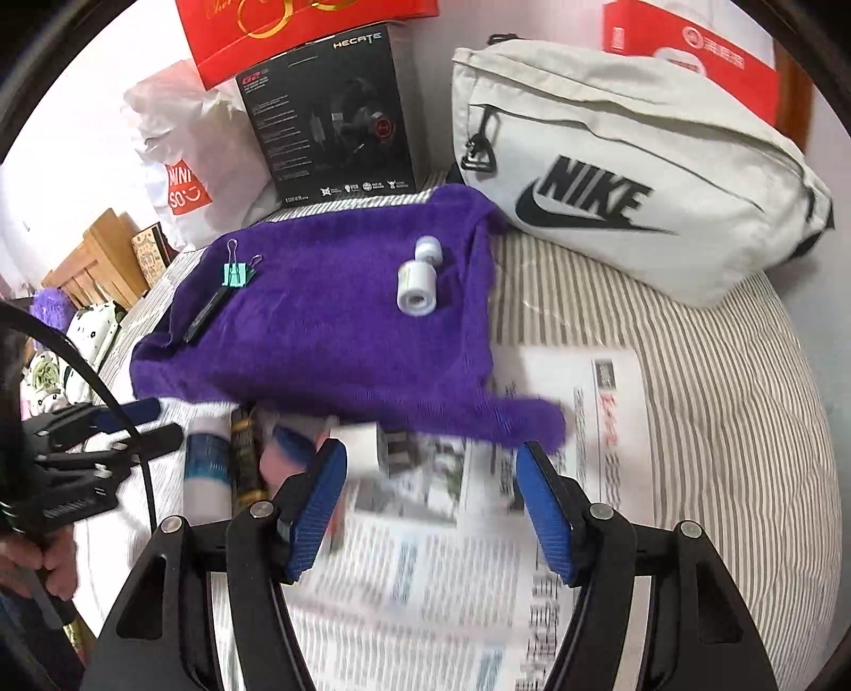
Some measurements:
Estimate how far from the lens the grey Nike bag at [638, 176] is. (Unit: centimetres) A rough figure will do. Around 18 centimetres.
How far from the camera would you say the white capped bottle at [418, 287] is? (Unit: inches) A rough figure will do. Estimated at 9 inches.
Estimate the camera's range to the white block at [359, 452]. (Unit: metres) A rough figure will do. Close to 0.17 metres.
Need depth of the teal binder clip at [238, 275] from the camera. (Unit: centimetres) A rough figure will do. Its depth is about 31 centimetres.
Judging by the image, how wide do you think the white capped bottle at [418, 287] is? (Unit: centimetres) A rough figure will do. Maybe 3 centimetres.
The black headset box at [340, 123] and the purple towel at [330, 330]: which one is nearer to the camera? the purple towel
